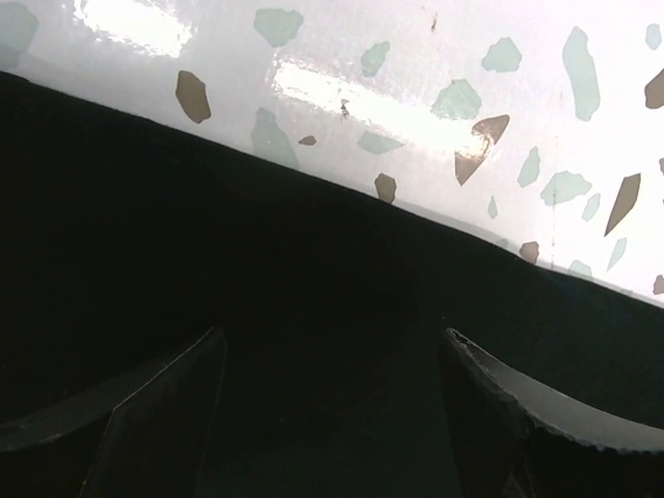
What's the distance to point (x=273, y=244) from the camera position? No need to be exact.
0.15 metres

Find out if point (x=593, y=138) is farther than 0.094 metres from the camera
yes

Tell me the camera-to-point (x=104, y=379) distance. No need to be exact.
0.15 metres

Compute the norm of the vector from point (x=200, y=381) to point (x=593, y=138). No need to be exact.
0.16 metres

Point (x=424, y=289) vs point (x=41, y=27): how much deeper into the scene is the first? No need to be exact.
0.05 metres

